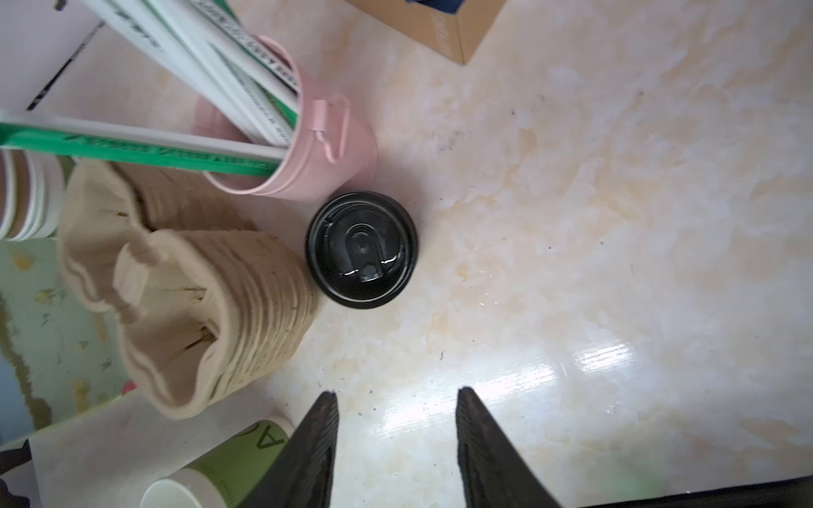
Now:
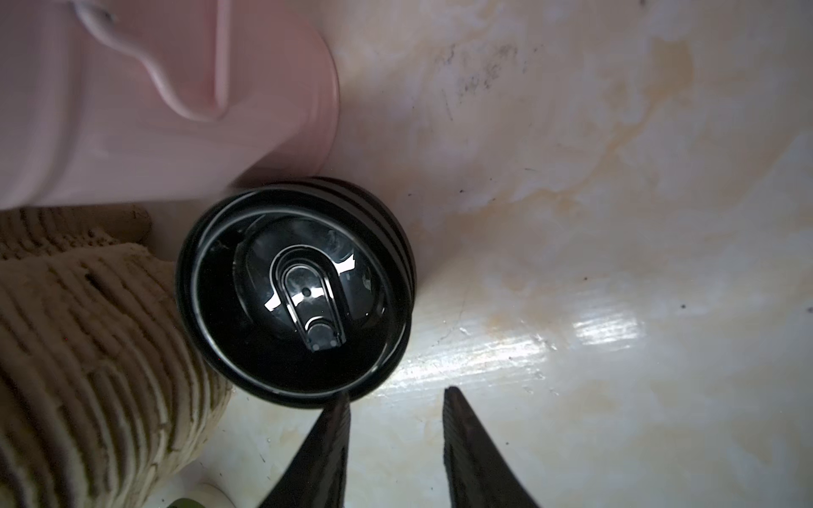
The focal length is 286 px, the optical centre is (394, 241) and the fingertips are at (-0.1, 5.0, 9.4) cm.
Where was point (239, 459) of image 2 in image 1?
[302, 388]
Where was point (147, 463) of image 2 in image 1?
[285, 327]
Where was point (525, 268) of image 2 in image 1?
[474, 236]
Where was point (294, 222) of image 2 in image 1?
[360, 212]
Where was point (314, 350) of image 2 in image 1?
[364, 279]
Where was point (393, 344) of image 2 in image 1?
[404, 276]
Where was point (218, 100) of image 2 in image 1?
[339, 156]
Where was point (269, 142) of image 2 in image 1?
[350, 174]
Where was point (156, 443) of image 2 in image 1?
[292, 315]
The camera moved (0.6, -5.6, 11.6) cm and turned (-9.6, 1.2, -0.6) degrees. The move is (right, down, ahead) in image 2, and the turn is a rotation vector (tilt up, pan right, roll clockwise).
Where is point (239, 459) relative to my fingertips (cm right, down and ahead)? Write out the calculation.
Same point in image 1: (302, 388)
Lens distortion: small
With the camera's turn undone = (302, 388) rotated by (9.6, -1.2, 0.6) degrees = (301, 332)
Disparity in y = 332 - 459 = -127 px
Pixels from centre = 332 - 241 = 91 px
Depth = (focal length * move down - pixels from centre * move ahead) / disparity = (286 * (-5.6) - 91 * 11.6) / (-127) = (-1601.6 - 1055.6) / (-127) = -2657.2 / (-127) = 20.9 cm
Right of the camera: about -11.3 cm
Down from the camera: about 15.0 cm
Offset = (right, down, depth) - fingertips = (-11.3, 15.0, 20.9) - (-0.1, 5.0, 9.4) = (-11.2, 10.0, 11.5) cm
Between the fingers? no
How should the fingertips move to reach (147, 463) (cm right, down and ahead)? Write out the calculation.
Same point in image 1: (285, 327)
Lens distortion: small
With the camera's turn undone = (285, 327) rotated by (9.6, -1.2, 0.6) degrees = (281, 276)
Disparity in y = 276 - 463 = -187 px
Pixels from centre = 276 - 241 = 35 px
Depth = (focal length * move down - pixels from centre * move ahead) / disparity = (286 * (-5.6) - 35 * 11.6) / (-187) = (-1601.6 - 406) / (-187) = -2007.6 / (-187) = 10.7 cm
Right of the camera: about -9.2 cm
Down from the camera: about 7.9 cm
Offset = (right, down, depth) - fingertips = (-9.2, 7.9, 10.7) - (-0.1, 5.0, 9.4) = (-9.1, 2.9, 1.3) cm
Between the fingers? no
